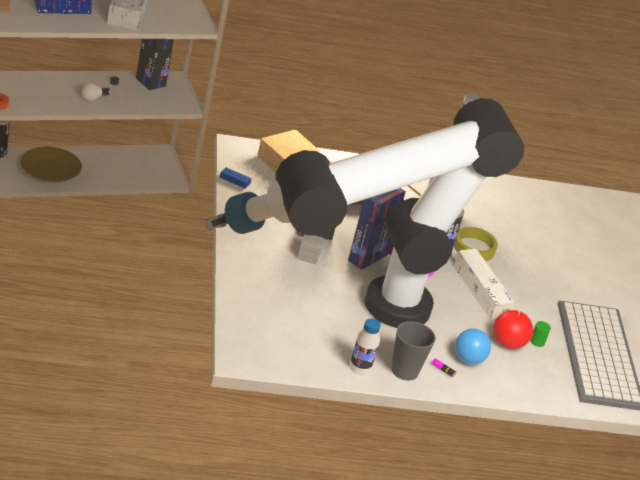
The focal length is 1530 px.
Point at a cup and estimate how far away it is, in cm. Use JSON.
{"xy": [411, 349], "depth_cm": 284.7}
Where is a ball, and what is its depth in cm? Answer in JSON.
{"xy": [473, 346], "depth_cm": 293.5}
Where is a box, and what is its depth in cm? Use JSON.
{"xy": [373, 229], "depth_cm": 309.9}
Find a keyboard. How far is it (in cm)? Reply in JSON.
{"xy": [599, 355], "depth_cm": 305.8}
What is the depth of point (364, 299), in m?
3.08
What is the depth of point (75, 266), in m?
4.50
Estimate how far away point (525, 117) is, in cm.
573.1
